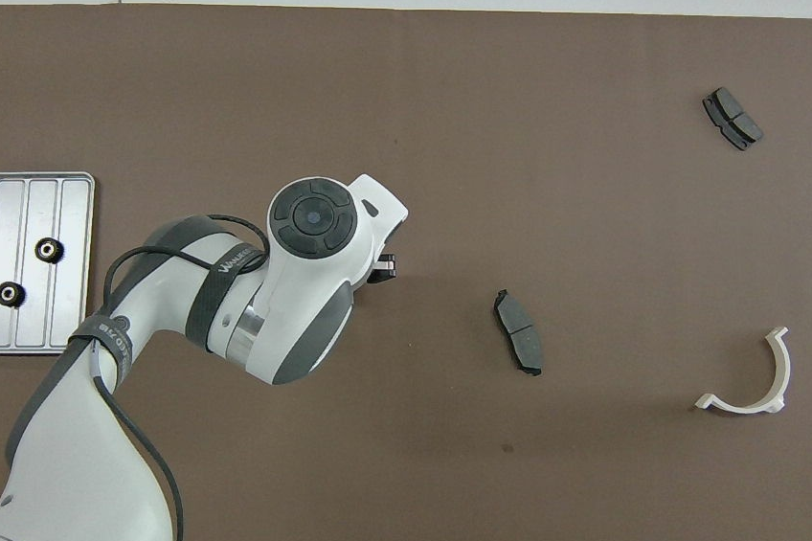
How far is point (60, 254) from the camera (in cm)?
86.7
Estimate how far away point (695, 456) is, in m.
0.85
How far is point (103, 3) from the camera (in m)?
0.93
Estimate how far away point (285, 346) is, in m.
0.54
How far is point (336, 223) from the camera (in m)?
0.52
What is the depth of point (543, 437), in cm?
85.2
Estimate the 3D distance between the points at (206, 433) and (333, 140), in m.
0.42
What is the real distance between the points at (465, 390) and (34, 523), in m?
0.57
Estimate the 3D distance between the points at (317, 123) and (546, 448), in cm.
53.2
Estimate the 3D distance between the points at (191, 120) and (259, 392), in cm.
38.2
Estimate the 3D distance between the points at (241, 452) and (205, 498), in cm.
7.1
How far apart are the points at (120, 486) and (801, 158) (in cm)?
92.3
